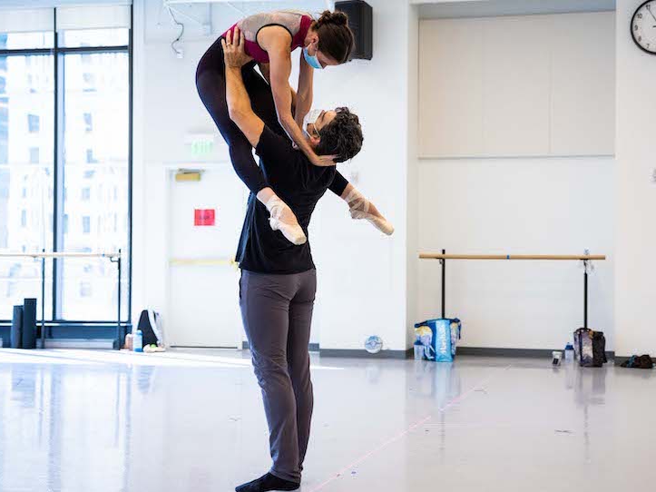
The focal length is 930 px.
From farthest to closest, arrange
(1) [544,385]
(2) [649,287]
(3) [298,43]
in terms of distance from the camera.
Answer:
1. (2) [649,287]
2. (1) [544,385]
3. (3) [298,43]

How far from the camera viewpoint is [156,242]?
31.9 feet

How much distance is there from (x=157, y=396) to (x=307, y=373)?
2.68m

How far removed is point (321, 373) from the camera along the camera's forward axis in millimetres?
7360

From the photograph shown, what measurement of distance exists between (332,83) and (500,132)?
1.68 metres

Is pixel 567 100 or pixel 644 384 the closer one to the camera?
pixel 644 384

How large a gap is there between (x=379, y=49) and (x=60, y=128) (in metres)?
3.68

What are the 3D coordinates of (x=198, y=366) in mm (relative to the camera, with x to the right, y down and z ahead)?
(-1086, 1007, 7835)

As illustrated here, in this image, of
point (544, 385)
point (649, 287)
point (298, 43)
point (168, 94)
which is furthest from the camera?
point (168, 94)

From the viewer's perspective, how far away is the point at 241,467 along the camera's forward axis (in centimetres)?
374

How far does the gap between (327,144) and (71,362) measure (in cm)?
557

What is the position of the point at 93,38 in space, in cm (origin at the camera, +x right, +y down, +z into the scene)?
(-250, -221, 1001)

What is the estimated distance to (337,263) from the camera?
874 cm

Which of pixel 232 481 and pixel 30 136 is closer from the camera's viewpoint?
pixel 232 481

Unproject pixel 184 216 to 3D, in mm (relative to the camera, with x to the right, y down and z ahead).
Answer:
(-1501, -309, 9805)

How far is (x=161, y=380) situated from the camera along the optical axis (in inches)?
266

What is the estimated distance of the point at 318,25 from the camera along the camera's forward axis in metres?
3.25

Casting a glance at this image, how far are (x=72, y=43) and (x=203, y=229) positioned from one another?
2.48 m

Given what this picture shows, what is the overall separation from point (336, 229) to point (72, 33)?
12.3 ft

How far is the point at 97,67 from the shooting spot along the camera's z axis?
10020 millimetres

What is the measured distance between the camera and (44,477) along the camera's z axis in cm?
358

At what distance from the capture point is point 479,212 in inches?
354

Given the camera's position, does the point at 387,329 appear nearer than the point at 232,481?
No
